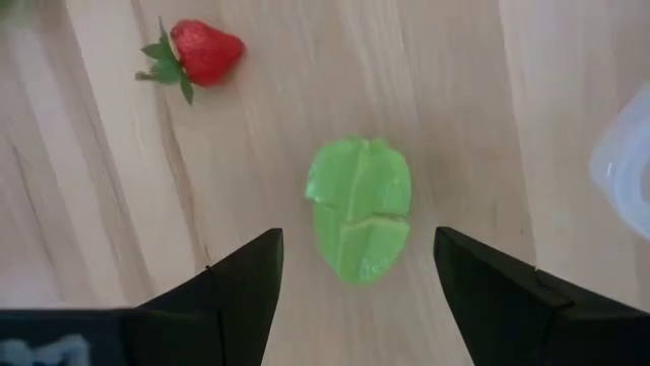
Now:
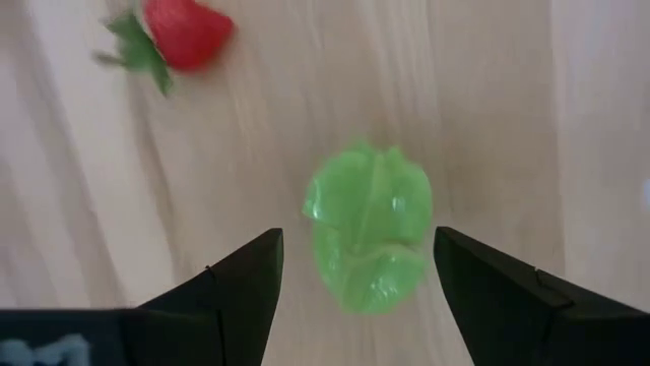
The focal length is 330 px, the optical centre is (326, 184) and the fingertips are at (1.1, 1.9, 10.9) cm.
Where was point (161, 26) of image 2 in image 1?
[186, 49]
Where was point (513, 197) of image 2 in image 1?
[482, 181]
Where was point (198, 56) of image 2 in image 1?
[215, 73]
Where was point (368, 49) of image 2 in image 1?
[354, 59]
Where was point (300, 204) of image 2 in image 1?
[300, 192]
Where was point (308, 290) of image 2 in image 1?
[309, 265]
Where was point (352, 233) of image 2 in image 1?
[344, 208]
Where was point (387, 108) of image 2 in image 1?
[372, 107]
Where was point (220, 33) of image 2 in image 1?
[233, 53]
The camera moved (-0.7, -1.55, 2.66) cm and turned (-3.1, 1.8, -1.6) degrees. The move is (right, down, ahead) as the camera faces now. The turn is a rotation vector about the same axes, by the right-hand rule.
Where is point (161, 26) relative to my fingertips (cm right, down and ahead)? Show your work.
In image 1: (186, 49)
Lens distortion: small
Without the rotation = (186, 49) rotated by (3.1, -1.8, 1.6) degrees = (174, 21)
Shift in x = 174 - 161 = 13 px
Pixels from centre = 174 - 326 = -152 px
Depth = (focal length × move right - pixels from centre × move ahead) / shift = (330 × (-0.7) - (-152) × 2.66) / 13 = (-231 - (-404.32)) / 13 = 173.32 / 13 = 13.3 cm
Right of the camera = (x - centre x) × depth / focal length = (161 - 326) × 13.3 / 330 = -6.7 cm
Down from the camera = (y - centre y) × depth / focal length = (26 - 184) × 13.3 / 330 = -6.4 cm
From the fingertips = (right, down, depth) - fingertips = (-6.7, -6.4, 13.3) - (1.1, 1.9, 10.9) = (-7.8, -8.3, 2.4) cm
Between the fingers? no
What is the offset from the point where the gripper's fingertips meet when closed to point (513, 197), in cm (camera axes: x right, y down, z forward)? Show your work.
In image 1: (482, 181)
Lens distortion: small
Without the rotation = (482, 181) rotated by (3.1, -1.8, 1.6) degrees = (470, 167)
Shift in x = 470 - 513 = -43 px
Pixels from centre = 470 - 326 = 144 px
Depth = (focal length × move right - pixels from centre × move ahead) / shift = (330 × (-0.7) - 144 × 2.66) / (-43) = (-231 - 383.04) / (-43) = -614.04 / (-43) = 14.3 cm
Right of the camera = (x - centre x) × depth / focal length = (513 - 326) × 14.3 / 330 = 8.1 cm
Down from the camera = (y - centre y) × depth / focal length = (197 - 184) × 14.3 / 330 = 0.6 cm
From the fingertips = (right, down, depth) - fingertips = (8.1, 0.6, 14.3) - (1.1, 1.9, 10.9) = (7.0, -1.3, 3.4) cm
Between the fingers? no
